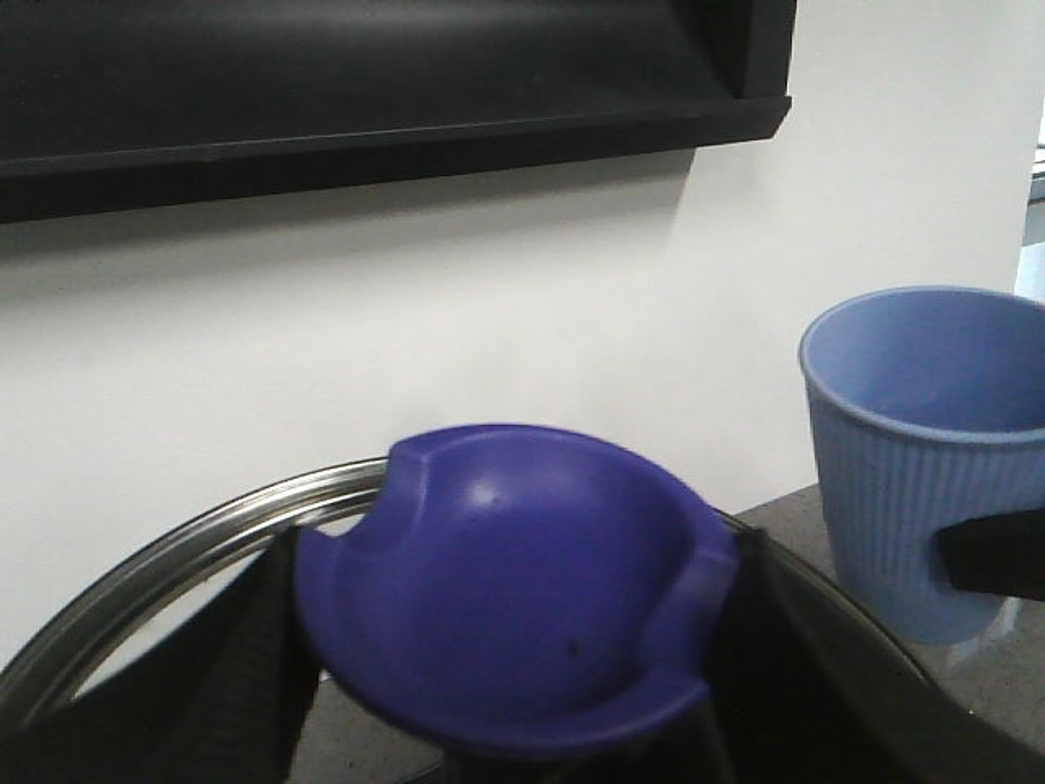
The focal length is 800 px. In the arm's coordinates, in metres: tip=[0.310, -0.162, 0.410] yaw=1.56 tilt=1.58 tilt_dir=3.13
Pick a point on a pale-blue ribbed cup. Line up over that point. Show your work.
Pale-blue ribbed cup: at (926, 374)
Where the gripper would land: (523, 615)
Offset right in the picture ≈ 0.143 m
Offset up in the picture ≈ 0.167 m
Picture right, in the arm's axes = (cos(yaw), sin(yaw)) = (cos(1.56), sin(1.56)) = (0.011, 1.000)
Picture up, in the arm's axes = (-sin(yaw), cos(yaw)) = (-1.000, 0.011)
Move = offset right × picture right + offset up × picture up = 0.143 × (0.011, 1.000) + 0.167 × (-1.000, 0.011) = (-0.165, 0.145) m
New position = tip + move = (0.310, -0.162) + (-0.165, 0.145) = (0.145, -0.017) m
Distance to move = √((-0.165)² + 0.145²) = 0.220 m
Lined up already (within 0.02 m)? 0.220 ≥ 0.02, so no
